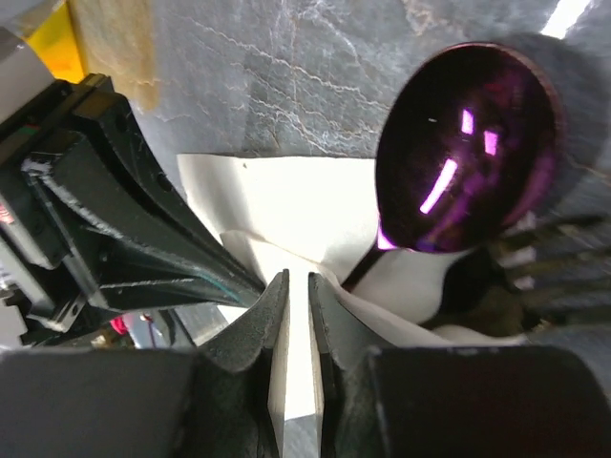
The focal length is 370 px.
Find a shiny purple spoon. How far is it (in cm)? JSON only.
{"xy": [472, 137], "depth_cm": 7.9}
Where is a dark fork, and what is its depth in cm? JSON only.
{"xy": [482, 301], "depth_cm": 9.9}
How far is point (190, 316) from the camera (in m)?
0.384
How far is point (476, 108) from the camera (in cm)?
7.6
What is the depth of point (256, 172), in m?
0.171
